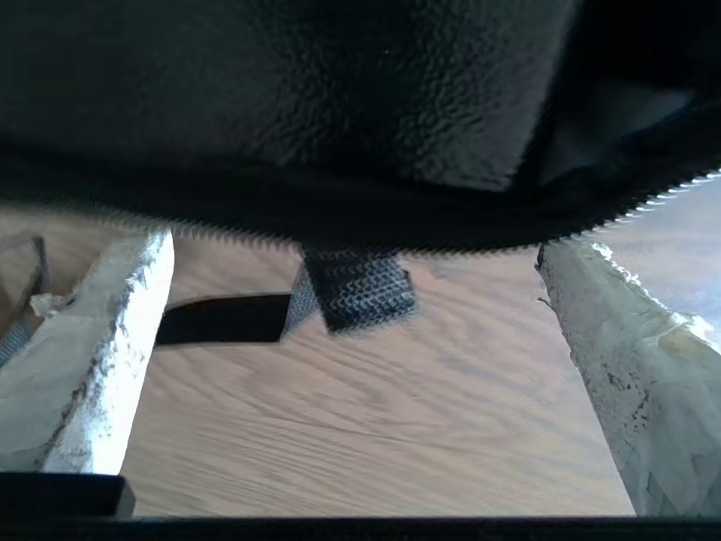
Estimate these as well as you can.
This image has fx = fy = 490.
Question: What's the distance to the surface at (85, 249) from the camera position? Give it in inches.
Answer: Approx. 9.8 in.

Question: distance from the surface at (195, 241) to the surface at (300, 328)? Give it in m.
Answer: Approx. 0.078 m.

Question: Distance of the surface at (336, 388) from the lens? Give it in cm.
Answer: Approx. 30.2 cm.

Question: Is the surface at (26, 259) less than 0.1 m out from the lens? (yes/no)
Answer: No.

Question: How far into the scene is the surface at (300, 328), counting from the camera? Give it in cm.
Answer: Approx. 27.9 cm.

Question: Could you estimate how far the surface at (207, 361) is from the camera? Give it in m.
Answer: Approx. 0.289 m.

